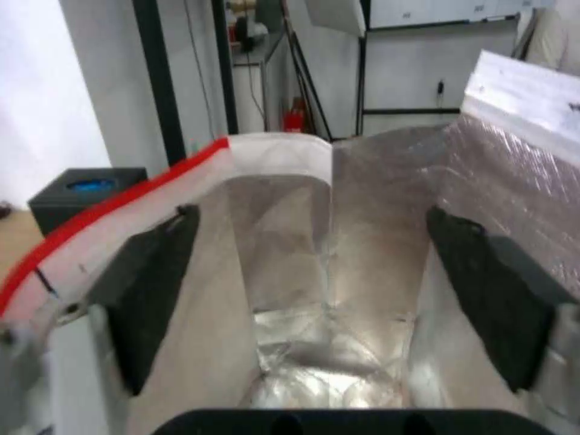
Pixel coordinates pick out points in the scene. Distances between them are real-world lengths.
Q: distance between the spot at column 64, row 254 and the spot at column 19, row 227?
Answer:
78.9 centimeters
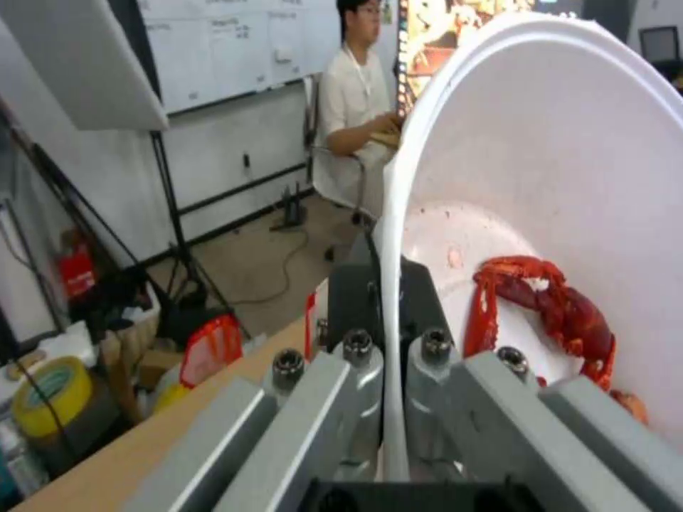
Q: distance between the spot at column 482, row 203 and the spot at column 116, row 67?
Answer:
138.0 centimeters
